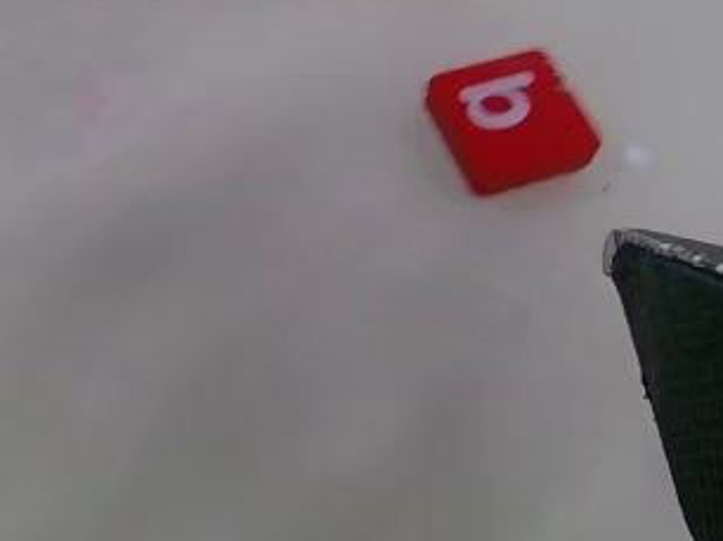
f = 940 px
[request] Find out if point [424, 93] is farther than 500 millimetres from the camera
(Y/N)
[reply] N
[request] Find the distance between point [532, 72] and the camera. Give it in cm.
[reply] Point [532, 72] sits about 22.3 centimetres away.
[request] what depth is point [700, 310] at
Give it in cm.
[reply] Somewhere near 9.1 centimetres.
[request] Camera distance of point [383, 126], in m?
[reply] 0.213 metres.
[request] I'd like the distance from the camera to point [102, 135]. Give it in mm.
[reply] Estimated at 201 millimetres.
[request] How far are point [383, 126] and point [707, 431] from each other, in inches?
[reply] About 5.3 inches.
